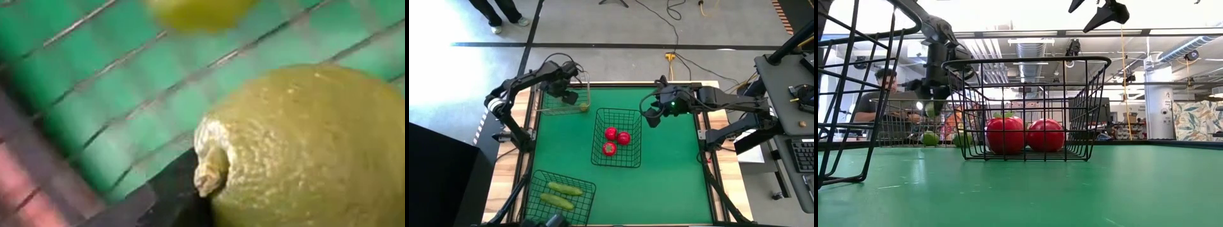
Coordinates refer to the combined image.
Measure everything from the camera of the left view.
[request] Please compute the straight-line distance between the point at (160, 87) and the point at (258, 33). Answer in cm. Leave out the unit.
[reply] 5.9
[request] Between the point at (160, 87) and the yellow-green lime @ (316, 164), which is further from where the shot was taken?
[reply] point at (160, 87)
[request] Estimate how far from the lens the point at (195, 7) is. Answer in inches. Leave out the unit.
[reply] 5.9
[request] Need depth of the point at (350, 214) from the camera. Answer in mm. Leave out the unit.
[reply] 73
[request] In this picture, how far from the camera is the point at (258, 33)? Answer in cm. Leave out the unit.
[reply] 19.7
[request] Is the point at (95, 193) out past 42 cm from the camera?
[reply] No
